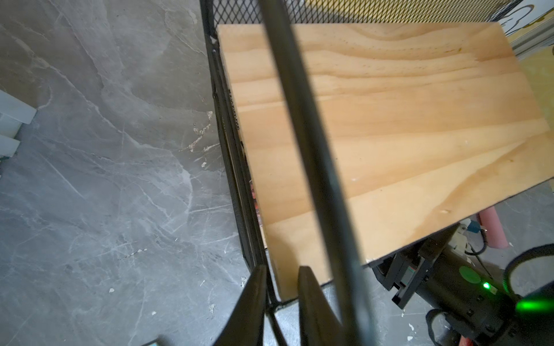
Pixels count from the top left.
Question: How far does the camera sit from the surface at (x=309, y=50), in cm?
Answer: 13.0 cm.

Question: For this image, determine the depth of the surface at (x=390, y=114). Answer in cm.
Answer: 13.1 cm.

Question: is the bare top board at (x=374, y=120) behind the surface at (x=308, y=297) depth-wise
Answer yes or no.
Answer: Yes.

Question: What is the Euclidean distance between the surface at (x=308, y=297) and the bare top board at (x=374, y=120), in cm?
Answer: 10.7 cm.

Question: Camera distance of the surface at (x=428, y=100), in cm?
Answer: 14.2 cm.

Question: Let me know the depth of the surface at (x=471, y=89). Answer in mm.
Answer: 157 mm.

